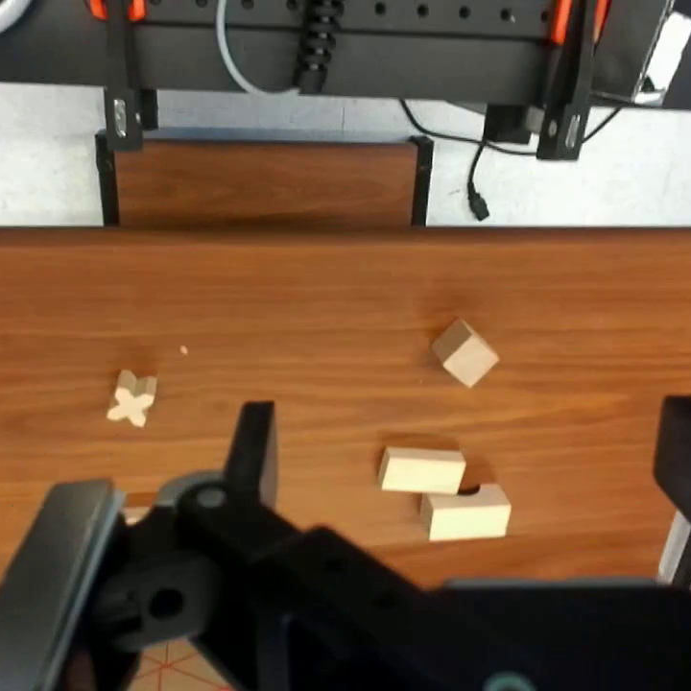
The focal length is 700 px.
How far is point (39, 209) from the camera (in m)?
1.15
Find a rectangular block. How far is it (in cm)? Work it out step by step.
Location: (421, 471)
Endpoints: (380, 468), (463, 473)
Apparent size = √((463 − 380)² + (473 − 468)²) = 83 px
Real size ≈ 6.4 cm
Depth = focal length × real size ÷ apparent size = 700 × 6.4 ÷ 83 = 54.0 cm
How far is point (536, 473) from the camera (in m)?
0.56
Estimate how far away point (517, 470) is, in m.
0.56
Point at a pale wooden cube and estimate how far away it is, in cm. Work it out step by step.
Location: (464, 353)
Endpoints: (443, 333), (485, 375)
Apparent size = √((485 − 443)² + (375 − 333)²) = 59 px
Real size ≈ 4.1 cm
Depth = focal length × real size ÷ apparent size = 700 × 4.1 ÷ 59 = 48.6 cm
